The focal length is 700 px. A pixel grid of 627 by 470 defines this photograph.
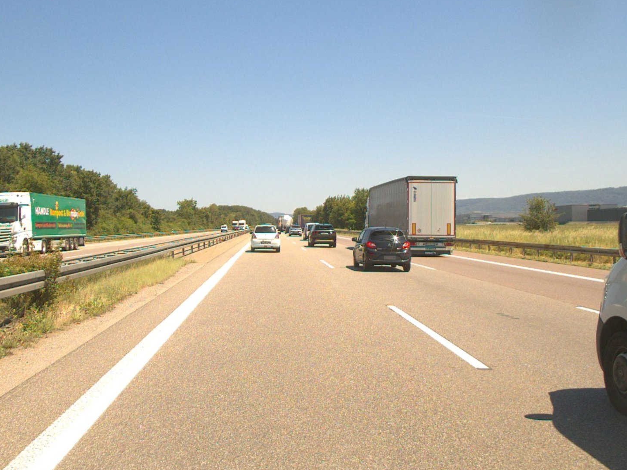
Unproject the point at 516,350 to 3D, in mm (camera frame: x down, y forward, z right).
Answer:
(1388, 8960, 2552)

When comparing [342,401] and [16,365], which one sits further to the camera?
[16,365]

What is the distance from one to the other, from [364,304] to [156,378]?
24.2ft

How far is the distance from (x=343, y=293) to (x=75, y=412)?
10.7 meters

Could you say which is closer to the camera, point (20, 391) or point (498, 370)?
point (20, 391)

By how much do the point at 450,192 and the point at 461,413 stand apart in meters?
30.6

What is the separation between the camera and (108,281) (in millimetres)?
16342

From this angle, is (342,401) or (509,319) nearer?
(342,401)

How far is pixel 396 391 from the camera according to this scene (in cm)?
660

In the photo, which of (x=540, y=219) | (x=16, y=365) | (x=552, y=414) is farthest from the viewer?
(x=540, y=219)

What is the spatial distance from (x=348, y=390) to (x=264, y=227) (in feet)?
106

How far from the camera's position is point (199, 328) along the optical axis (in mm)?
10235

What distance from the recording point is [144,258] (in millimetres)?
21948

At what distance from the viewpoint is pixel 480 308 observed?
1336 centimetres

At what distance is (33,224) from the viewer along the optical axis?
4480cm

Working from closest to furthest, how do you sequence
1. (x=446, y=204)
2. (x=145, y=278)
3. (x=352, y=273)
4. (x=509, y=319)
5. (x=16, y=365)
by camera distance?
(x=16, y=365) → (x=509, y=319) → (x=145, y=278) → (x=352, y=273) → (x=446, y=204)

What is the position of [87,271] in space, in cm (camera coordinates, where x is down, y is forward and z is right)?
(77, 1507, -494)

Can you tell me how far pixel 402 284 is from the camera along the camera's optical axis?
1901 cm

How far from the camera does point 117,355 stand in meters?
8.15

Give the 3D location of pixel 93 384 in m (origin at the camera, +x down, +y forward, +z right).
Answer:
(1.36, 6.60, -2.10)

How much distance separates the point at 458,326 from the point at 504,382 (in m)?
3.99

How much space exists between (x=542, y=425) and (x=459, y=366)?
7.35 feet

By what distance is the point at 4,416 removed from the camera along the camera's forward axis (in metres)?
5.44
